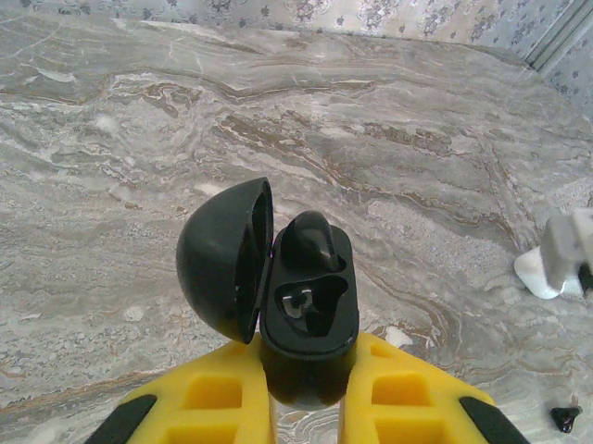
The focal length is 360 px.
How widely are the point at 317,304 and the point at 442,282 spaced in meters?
0.26

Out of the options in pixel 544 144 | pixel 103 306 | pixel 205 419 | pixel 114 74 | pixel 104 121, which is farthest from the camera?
pixel 544 144

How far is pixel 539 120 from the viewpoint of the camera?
1.826 ft

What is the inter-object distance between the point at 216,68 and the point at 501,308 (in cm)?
36.7

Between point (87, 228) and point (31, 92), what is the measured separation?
146mm

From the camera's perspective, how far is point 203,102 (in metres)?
0.35

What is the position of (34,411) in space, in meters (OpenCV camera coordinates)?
(-0.134, 0.095, 0.181)

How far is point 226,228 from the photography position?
0.236ft

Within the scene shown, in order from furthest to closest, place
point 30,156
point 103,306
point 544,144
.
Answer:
point 544,144 > point 30,156 > point 103,306

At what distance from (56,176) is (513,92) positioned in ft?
2.12

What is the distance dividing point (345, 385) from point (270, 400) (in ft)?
0.05

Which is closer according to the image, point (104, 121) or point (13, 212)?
point (13, 212)

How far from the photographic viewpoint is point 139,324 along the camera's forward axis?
0.22 m

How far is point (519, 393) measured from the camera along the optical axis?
268mm

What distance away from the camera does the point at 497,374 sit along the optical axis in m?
0.27

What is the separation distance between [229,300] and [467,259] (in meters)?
0.32

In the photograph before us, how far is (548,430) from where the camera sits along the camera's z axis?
0.26 metres

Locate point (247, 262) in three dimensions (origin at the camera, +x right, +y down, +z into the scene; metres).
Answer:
(-0.011, 0.008, 0.073)

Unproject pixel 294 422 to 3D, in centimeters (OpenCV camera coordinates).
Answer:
(-0.4, 11.8, 21.3)

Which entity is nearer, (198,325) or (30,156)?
(198,325)

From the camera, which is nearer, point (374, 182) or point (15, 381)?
point (15, 381)

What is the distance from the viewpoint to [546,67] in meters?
0.74

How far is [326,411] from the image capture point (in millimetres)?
221
